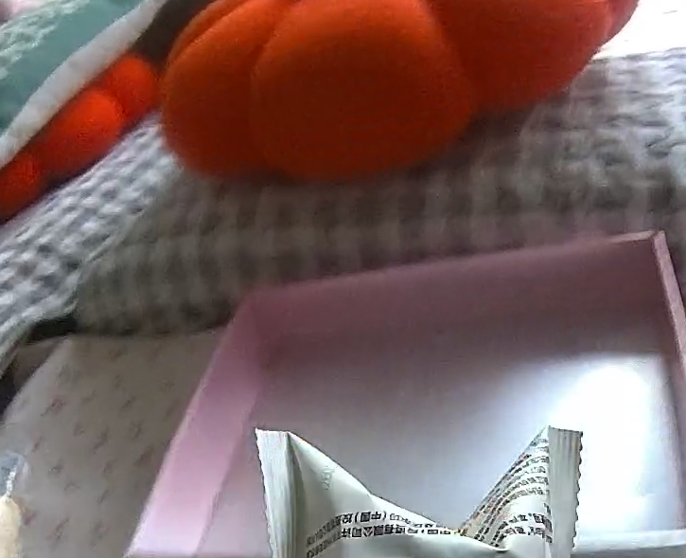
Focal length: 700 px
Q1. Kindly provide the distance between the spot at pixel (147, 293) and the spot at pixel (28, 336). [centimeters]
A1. ~13.2 centimeters

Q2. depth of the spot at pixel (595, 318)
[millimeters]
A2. 381 millimeters or so.

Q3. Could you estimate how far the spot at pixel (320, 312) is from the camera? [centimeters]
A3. Estimated at 44.0 centimeters.

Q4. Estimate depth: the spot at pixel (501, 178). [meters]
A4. It's roughly 0.424 meters from the lens.

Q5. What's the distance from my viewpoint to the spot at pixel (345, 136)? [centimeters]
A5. Roughly 41.4 centimeters from the viewpoint.

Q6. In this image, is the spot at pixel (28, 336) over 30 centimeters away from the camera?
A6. Yep.

